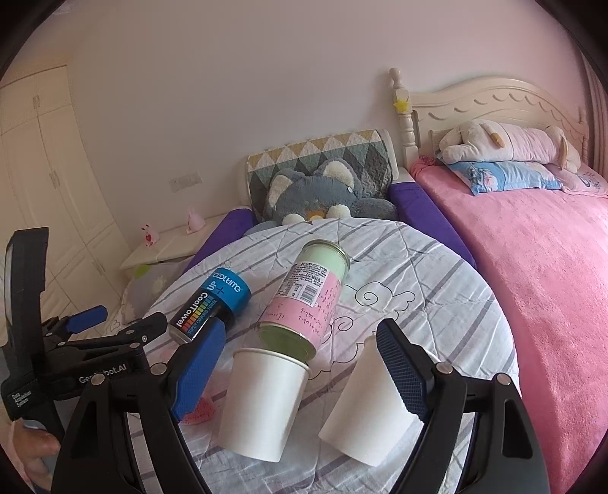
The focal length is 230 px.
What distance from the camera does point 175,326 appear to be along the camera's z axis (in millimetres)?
233

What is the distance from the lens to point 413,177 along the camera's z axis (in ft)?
3.17

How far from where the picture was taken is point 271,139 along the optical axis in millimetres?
1093

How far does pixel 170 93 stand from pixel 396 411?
1583 millimetres

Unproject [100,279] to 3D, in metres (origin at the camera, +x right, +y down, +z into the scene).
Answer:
(-1.590, 0.154, 1.367)

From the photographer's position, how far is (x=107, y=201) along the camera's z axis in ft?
4.76

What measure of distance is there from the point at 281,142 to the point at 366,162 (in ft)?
1.51

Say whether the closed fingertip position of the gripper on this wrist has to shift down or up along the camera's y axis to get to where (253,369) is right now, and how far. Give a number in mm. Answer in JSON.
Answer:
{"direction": "down", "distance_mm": 49}

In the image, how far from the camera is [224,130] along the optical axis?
3.558 ft

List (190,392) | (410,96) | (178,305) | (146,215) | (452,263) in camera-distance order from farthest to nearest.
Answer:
(146,215)
(410,96)
(178,305)
(452,263)
(190,392)

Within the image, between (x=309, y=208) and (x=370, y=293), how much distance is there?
2.195ft

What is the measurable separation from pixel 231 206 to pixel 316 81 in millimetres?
864

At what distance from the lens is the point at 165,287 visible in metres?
1.00

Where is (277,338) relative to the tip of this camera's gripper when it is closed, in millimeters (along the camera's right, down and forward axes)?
(-23, 38, 87)

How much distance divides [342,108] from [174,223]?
1.31 meters

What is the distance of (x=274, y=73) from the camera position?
87.8 cm

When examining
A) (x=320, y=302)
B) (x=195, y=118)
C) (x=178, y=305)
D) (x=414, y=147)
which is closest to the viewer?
(x=320, y=302)

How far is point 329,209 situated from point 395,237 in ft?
1.79

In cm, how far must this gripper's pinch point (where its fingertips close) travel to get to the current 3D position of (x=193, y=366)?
6.7

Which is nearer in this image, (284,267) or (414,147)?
(284,267)

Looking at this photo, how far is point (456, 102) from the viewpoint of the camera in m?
0.77

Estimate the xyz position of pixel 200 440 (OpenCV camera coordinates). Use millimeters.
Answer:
(-100, 181, 169)

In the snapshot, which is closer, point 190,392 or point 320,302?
point 190,392

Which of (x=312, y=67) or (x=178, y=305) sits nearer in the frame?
(x=178, y=305)

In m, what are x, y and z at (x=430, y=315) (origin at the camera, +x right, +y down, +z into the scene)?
(0.145, 0.060, 0.225)

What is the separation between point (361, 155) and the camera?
920 millimetres

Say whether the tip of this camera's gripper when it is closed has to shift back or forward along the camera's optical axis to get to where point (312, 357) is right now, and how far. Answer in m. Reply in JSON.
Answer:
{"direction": "forward", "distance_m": 0.087}
